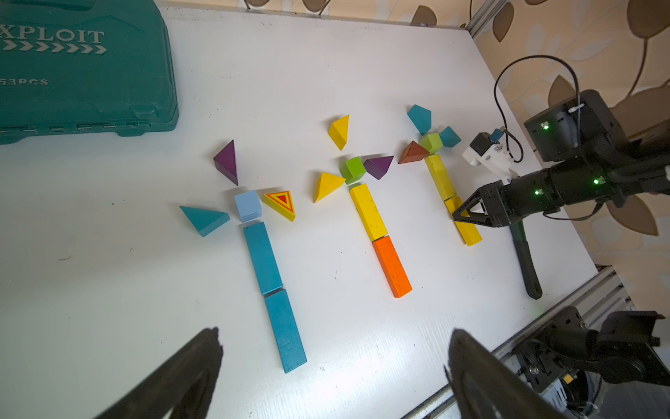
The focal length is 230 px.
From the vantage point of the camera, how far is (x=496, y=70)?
0.722 m

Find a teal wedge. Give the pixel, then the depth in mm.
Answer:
(205, 219), 297 mm

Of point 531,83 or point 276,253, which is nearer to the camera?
point 276,253

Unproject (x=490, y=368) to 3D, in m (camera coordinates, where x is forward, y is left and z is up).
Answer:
(0.072, -0.048, -0.046)

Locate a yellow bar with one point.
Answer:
(367, 210)

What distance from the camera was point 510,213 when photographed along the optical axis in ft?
1.231

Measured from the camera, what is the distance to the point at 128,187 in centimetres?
30.7

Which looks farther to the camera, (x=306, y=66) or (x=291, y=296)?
(x=306, y=66)

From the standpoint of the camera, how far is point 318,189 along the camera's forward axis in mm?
372

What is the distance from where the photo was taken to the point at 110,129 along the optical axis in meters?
0.305

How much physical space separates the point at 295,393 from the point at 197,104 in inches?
16.38

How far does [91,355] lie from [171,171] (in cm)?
21.4

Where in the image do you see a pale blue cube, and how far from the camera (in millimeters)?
[247,205], 318 millimeters

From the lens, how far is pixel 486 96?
627 millimetres

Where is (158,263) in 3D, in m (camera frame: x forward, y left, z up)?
(0.292, 0.220, -0.064)

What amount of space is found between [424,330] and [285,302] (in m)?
0.228

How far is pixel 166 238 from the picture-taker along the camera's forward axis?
0.303 metres

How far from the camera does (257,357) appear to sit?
0.294m

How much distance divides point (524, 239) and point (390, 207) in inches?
12.00

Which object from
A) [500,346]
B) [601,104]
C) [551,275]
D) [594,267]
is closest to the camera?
[601,104]
